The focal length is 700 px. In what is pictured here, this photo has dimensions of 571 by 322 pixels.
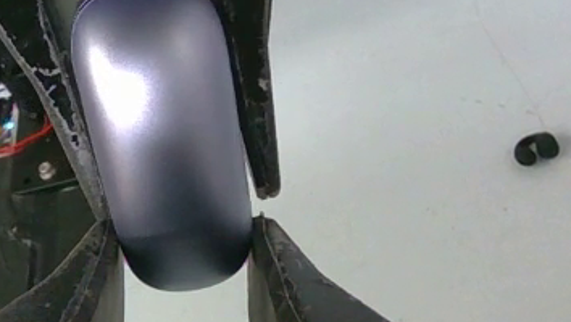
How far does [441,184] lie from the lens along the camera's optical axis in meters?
0.479

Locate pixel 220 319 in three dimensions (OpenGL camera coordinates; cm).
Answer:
(-4.4, -10.4, -45.4)

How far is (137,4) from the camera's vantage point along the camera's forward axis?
113 mm

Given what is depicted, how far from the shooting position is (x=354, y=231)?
472 mm

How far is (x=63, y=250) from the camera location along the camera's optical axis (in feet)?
1.648

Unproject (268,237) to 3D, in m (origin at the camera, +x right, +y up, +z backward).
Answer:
(-0.004, -0.014, -0.127)

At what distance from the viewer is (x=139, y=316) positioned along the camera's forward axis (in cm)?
46.6

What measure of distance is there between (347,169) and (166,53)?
392 millimetres

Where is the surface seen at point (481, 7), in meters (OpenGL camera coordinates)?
(0.148, 0.119, -0.556)

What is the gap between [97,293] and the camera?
99 mm

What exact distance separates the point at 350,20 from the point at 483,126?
0.480ft

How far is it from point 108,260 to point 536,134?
16.13 inches

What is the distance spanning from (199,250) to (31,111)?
48.6cm

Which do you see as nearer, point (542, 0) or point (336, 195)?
point (336, 195)

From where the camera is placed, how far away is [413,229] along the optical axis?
465 millimetres

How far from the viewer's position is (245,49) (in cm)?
13.4

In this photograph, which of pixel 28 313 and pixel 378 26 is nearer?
pixel 28 313

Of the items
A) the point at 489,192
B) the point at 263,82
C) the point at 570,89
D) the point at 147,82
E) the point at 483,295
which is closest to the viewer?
the point at 147,82

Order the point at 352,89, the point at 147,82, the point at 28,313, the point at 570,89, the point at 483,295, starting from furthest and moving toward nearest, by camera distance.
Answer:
the point at 352,89 > the point at 570,89 > the point at 483,295 > the point at 147,82 > the point at 28,313

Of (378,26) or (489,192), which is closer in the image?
(489,192)

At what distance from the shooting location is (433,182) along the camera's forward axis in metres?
0.480
